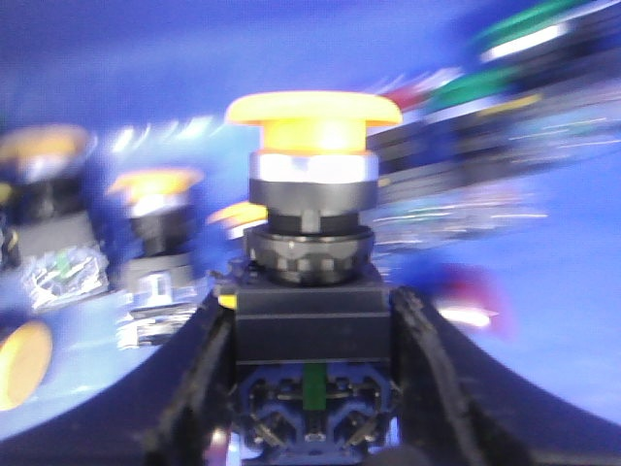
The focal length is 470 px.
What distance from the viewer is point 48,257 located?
22.2 cm

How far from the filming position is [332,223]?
101 mm

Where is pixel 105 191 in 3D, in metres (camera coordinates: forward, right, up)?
(0.253, -0.109, 0.010)

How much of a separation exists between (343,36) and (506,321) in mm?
180

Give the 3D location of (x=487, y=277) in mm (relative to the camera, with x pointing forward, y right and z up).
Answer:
(258, 95, -35)

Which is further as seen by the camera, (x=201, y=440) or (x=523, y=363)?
(x=523, y=363)

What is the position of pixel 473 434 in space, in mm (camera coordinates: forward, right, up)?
(66, 22, -31)

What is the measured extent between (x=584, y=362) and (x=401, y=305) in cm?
20.5

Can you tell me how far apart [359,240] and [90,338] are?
196mm

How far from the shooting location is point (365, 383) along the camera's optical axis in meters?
0.100

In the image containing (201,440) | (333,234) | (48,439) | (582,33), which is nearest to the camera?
(48,439)

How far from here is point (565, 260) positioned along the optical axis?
0.856 ft

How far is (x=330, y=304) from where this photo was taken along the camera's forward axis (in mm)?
97

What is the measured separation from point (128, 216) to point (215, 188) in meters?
0.051

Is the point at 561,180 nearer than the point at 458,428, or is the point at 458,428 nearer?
the point at 458,428

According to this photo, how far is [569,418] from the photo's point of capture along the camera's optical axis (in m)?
0.062

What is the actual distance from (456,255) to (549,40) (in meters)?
0.121

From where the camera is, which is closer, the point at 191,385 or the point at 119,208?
the point at 191,385

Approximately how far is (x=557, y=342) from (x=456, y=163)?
0.111 meters

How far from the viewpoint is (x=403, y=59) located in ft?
0.894

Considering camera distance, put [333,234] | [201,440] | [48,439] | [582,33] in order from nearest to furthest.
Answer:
[48,439] < [201,440] < [333,234] < [582,33]

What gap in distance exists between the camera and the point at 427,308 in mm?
103

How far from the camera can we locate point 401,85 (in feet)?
0.878
